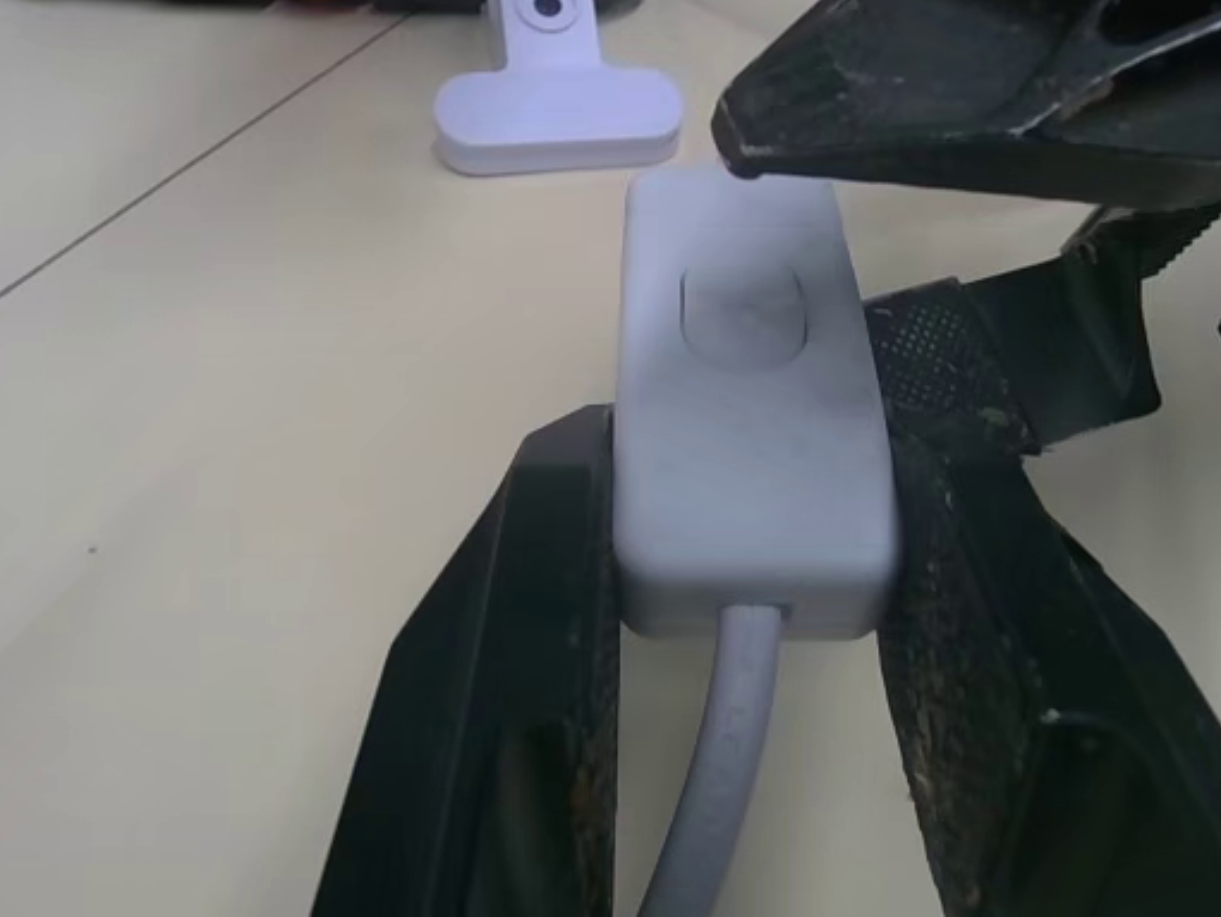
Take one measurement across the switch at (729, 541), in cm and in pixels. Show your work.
Actual size ≈ 2.3 cm
Opposite edges: (614, 541), (901, 541)
Apparent size = 901 - 614 = 287 px
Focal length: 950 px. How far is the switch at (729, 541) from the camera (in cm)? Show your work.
Distance from the camera = focal length * actual size / apparent size = 950 * 2.3 / 287 = 7.6 cm
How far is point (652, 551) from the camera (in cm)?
7.5
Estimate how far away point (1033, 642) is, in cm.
6.1
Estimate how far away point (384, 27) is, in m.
0.334
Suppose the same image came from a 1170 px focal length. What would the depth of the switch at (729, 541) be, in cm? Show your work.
Distance from the camera = focal length * actual size / apparent size = 1170 * 2.3 / 287 = 9.4 cm
